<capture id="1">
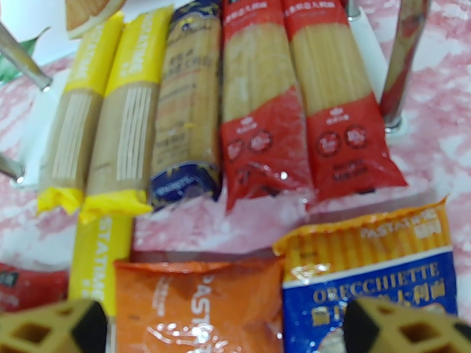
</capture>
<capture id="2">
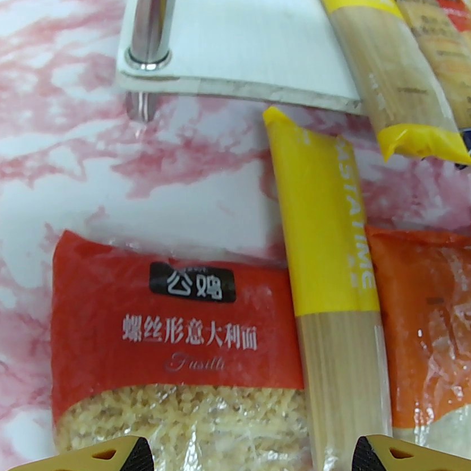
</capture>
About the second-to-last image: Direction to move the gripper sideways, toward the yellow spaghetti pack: left.
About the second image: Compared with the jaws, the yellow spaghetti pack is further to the right in the image.
